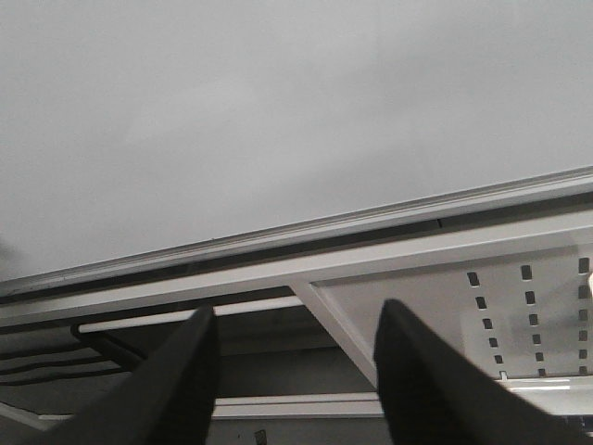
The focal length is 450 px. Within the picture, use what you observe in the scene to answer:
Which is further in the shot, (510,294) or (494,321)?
(494,321)

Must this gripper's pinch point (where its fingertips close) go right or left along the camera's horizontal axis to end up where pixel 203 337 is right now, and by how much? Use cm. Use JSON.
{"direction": "left", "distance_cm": 2.1}

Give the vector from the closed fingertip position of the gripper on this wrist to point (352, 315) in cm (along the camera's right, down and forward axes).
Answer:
(5.1, 6.9, 32.9)

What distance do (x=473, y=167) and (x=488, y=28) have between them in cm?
9.1

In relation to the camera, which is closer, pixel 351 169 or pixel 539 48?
pixel 539 48

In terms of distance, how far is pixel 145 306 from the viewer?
46.0 centimetres

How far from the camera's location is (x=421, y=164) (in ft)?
0.939

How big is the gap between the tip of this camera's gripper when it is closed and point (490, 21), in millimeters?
181

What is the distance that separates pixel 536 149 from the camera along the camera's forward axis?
0.270m

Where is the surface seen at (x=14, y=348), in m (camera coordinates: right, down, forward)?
(-0.375, 0.177, 0.600)

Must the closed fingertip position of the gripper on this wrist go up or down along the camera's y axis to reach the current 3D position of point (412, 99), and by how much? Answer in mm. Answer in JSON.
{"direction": "up", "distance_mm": 94}

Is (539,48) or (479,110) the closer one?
(539,48)

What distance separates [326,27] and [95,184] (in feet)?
0.663

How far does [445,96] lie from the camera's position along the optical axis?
0.814 ft

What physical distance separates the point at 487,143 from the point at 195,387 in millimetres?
234

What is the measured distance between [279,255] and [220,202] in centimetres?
8.9

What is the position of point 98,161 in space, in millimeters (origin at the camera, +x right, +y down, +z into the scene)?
(-137, -35, 309)

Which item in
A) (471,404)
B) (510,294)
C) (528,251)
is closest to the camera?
(471,404)

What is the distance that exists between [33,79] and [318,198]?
0.613 ft

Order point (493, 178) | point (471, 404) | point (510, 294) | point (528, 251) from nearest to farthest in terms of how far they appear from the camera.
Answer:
point (471, 404) < point (493, 178) < point (528, 251) < point (510, 294)

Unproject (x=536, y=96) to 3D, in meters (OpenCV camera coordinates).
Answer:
(0.126, -0.061, 0.243)

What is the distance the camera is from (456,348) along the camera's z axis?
1.595 feet

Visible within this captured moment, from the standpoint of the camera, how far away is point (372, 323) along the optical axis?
0.455 m

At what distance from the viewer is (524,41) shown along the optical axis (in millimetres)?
221

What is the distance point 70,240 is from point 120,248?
4.1cm

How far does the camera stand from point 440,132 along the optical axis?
0.266 m

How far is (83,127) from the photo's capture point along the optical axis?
0.287 metres
